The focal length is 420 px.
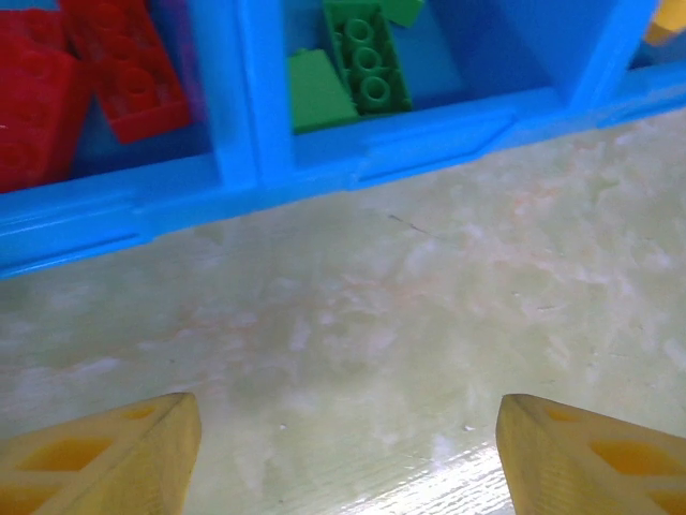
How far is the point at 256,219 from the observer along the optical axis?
7.76 inches

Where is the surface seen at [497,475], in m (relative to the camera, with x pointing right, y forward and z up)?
(0.073, 0.197, -0.103)

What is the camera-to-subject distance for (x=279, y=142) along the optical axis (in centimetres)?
13.4

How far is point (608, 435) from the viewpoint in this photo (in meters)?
0.073

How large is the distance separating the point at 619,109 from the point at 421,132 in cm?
11.6

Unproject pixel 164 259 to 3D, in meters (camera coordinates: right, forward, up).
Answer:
(-0.078, 0.183, -0.001)

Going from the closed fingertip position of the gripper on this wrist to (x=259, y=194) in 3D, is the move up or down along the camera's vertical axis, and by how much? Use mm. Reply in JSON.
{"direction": "up", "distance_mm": 52}

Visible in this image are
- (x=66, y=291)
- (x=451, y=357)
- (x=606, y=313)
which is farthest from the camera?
(x=606, y=313)

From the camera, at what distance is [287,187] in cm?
15.4

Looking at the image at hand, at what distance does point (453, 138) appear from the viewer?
177 mm

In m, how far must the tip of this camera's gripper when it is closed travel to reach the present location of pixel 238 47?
0.090

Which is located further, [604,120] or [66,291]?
[604,120]

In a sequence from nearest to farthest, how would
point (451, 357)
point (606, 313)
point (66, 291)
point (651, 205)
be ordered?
1. point (66, 291)
2. point (451, 357)
3. point (606, 313)
4. point (651, 205)

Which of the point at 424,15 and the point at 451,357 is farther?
the point at 424,15

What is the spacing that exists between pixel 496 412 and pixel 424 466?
45 millimetres

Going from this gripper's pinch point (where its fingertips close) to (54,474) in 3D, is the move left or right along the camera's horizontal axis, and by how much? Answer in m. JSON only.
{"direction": "left", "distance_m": 0.040}

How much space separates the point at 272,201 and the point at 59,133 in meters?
0.082

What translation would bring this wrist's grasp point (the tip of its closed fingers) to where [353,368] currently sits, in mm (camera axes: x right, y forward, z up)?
(4, 97, -21)

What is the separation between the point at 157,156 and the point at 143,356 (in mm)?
88

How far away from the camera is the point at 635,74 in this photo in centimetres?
20.2

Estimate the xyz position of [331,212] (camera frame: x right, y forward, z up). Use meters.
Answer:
(-0.006, 0.207, 0.022)

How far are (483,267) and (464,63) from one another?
0.114 meters

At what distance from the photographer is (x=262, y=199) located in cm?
15.9

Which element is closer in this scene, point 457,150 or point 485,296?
point 457,150

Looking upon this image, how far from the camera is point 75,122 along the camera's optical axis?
16.3cm

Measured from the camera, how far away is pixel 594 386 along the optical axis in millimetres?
221

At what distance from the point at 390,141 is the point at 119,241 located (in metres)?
0.108
